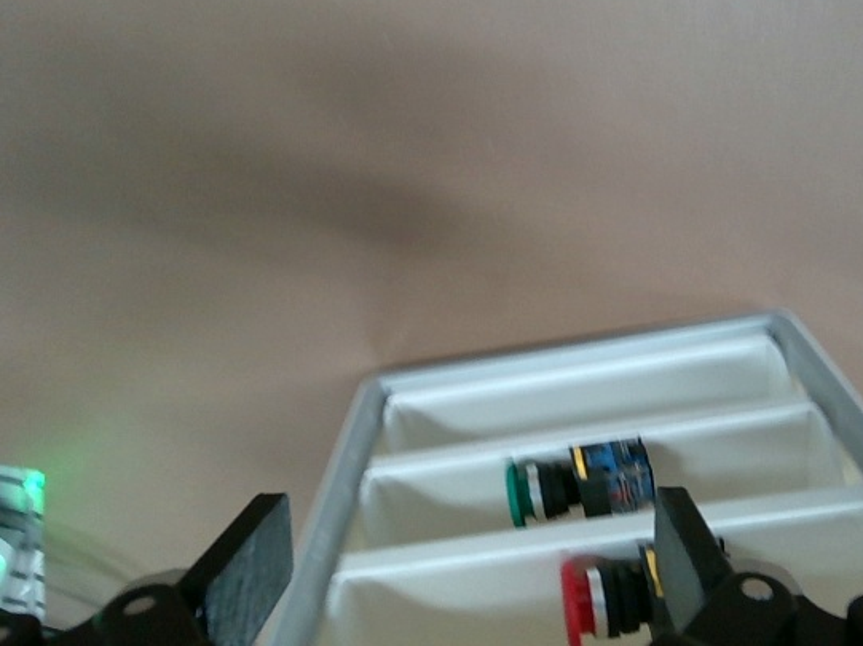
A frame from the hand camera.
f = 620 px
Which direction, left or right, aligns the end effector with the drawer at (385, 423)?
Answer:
left
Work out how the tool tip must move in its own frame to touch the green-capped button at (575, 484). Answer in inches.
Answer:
1.7 inches to the right, then 2.7 inches down, then 6.4 inches forward
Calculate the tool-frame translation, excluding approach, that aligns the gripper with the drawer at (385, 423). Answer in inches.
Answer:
2.9 inches to the left, then 2.2 inches down
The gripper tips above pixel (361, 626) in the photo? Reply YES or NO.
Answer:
YES
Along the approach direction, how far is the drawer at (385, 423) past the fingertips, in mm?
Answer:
229 millimeters
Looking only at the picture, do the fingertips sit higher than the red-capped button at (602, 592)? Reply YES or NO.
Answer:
YES
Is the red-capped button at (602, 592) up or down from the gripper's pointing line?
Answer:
down
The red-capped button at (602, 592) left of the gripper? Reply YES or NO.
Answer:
NO
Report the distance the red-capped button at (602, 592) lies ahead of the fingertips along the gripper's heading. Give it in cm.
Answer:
10.0 centimeters
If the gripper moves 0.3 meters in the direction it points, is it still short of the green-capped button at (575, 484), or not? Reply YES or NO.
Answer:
NO
